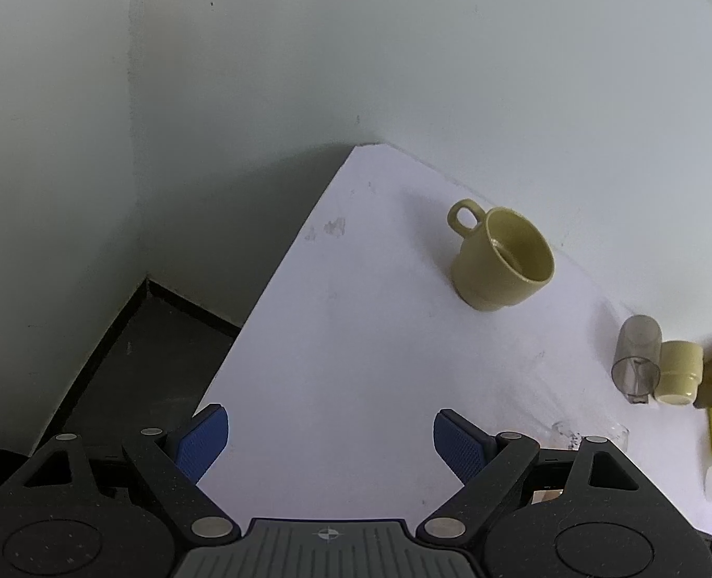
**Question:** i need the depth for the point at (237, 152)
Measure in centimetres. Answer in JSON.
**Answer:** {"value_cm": 62.4}

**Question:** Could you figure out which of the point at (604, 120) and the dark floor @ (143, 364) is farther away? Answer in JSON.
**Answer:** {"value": "dark floor @ (143, 364)"}

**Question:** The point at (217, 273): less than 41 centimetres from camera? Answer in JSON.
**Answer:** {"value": false}

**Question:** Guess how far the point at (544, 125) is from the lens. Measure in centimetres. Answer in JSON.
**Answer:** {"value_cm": 42.0}

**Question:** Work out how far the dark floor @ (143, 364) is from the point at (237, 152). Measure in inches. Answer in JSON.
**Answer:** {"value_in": 30.9}

